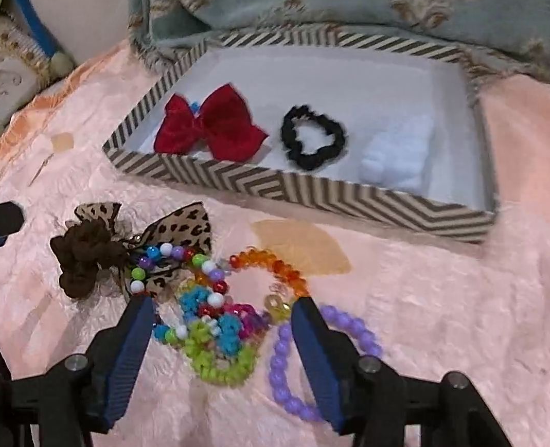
Prompt: Find out if the black scrunchie at pixel (311, 144) is farther than 38 cm from the camera
[A] No [B] Yes
Response: [A]

Prompt: depth from camera for the red bow at pixel (213, 124)
[A] 52 cm [B] 27 cm [C] 14 cm
Response: [B]

Prompt: Which of these two is further from the camera: the spot at (17, 135), the spot at (102, 19)?
[A] the spot at (17, 135) [B] the spot at (102, 19)
Response: [B]

Prompt: How far from the camera would you say the striped box at pixel (285, 191) is?
[A] 11 cm [B] 22 cm
Response: [B]

Prompt: Find the distance between the spot at (178, 408) and the camera.
[A] 15 cm [B] 31 cm
Response: [A]

Prompt: How much larger is the depth of the spot at (394, 147) than that of the spot at (232, 343)?
[A] 3 cm [B] 4 cm
Response: [B]

Prompt: Depth check: which is nearer the camera, the spot at (273, 233) or the spot at (143, 62)?
[A] the spot at (273, 233) [B] the spot at (143, 62)
Response: [A]

Prompt: Quick check: how far is the striped box at pixel (285, 191) from the spot at (273, 233)? A rough figure will do.
Response: 3 cm

